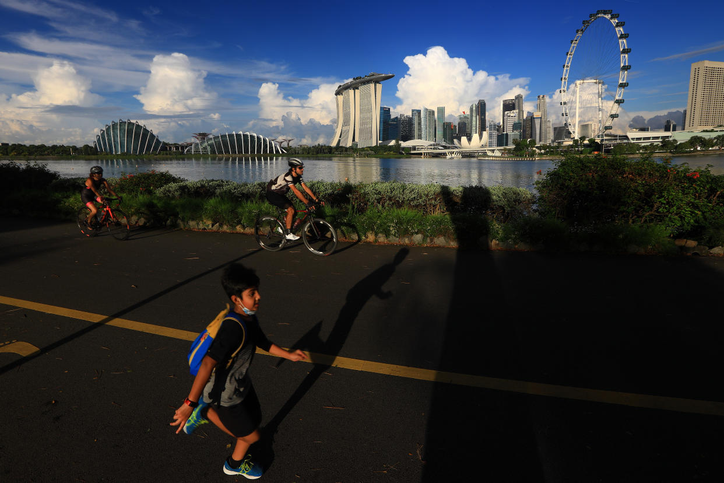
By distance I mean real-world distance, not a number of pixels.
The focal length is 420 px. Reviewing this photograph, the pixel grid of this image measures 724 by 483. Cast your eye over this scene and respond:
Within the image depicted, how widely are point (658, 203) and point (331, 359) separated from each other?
7362mm

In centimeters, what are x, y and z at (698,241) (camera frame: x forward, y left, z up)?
(728, -581, -1)

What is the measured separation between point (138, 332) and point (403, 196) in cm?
701

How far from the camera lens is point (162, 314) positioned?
4699 mm

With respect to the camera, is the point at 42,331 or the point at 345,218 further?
the point at 345,218

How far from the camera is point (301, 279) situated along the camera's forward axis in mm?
6113

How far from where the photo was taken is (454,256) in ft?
24.2

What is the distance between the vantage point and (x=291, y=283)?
5.91 meters

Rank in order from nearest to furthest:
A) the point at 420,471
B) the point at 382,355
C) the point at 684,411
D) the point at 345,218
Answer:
the point at 420,471 → the point at 684,411 → the point at 382,355 → the point at 345,218

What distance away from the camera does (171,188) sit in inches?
498

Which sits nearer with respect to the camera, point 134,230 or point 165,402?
point 165,402

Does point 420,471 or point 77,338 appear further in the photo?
point 77,338

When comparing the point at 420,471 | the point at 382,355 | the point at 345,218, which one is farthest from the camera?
the point at 345,218

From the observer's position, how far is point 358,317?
463cm

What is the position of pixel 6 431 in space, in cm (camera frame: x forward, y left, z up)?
(268, 226, -121)

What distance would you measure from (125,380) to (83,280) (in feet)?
11.6

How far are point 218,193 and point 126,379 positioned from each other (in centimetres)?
961

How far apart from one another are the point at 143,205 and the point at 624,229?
10.6 m

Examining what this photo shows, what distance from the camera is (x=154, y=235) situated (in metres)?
9.66

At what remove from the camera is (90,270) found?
6609mm

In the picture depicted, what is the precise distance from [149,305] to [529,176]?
3483 centimetres

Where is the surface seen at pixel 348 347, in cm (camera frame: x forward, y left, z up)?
(390, 13, -98)

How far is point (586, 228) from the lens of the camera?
7.76 meters
